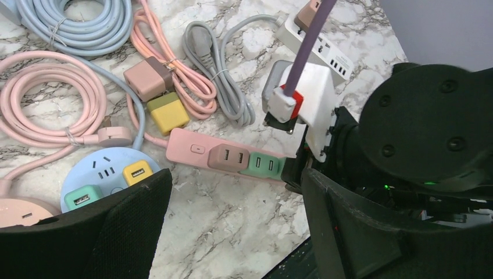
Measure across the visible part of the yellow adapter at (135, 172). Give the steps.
Real size ≈ 2.6 cm
Edge pixels: (125, 178), (149, 166)
Size in the image = √((149 − 125)² + (178 − 166)²) = 27 px
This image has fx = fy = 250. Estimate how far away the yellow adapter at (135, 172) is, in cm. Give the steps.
Depth = focal length × real size ÷ size in the image = 250 × 2.6 ÷ 27 = 24.1 cm
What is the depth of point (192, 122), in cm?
36.3
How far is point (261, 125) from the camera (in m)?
0.409
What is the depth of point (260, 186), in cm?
38.9
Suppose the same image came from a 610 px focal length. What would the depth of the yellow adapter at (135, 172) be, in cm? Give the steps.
Depth = focal length × real size ÷ size in the image = 610 × 2.6 ÷ 27 = 58.7 cm
